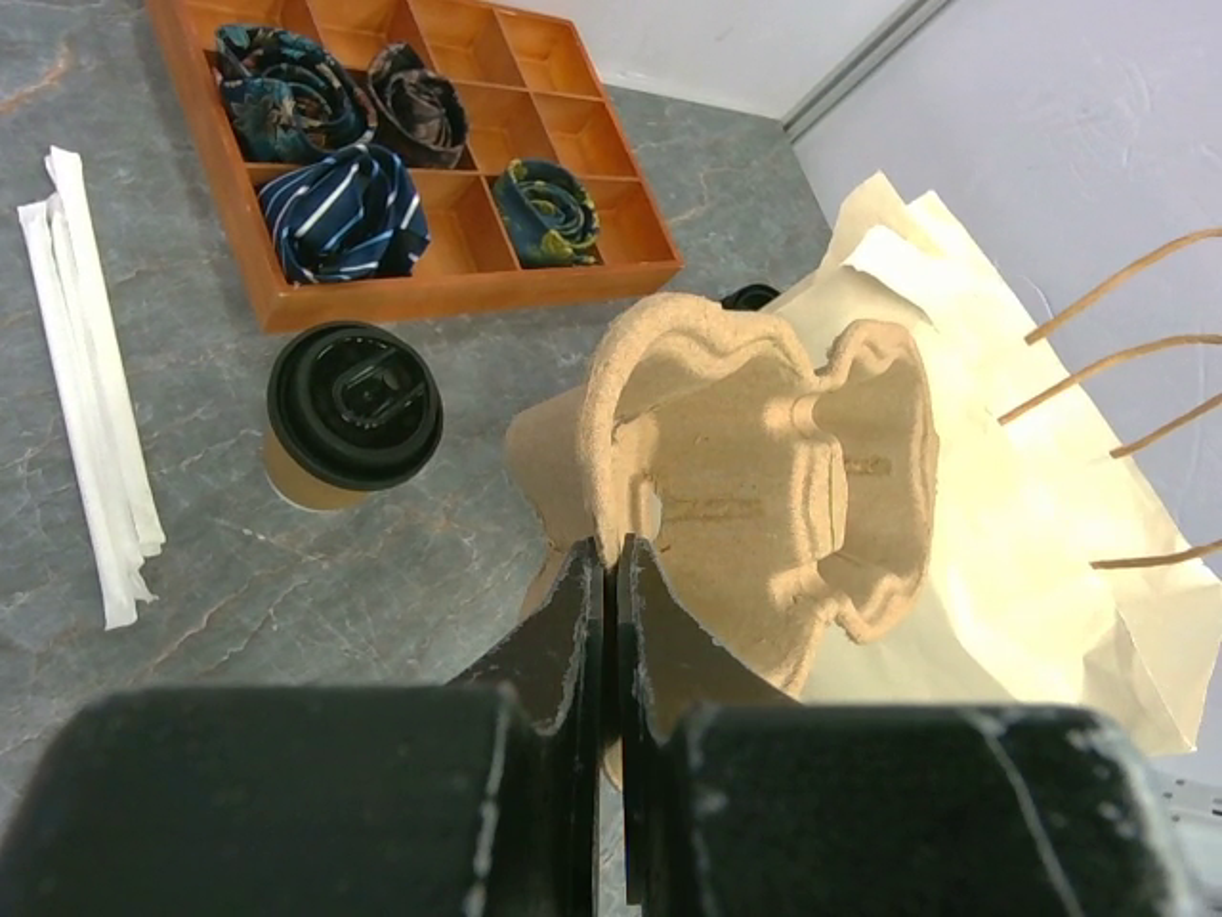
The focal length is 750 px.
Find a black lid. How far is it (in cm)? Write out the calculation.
Position in the image: (354, 400)
Edges: (268, 406), (440, 406)
Size in pixels = 440 - 268 = 172 px
Actual size ≈ 8.1 cm
Distance = focal length · actual size / size in pixels = 750 · 8.1 / 172 = 35.3 cm
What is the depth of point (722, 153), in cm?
84.4
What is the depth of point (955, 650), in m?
0.353
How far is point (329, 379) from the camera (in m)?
0.366
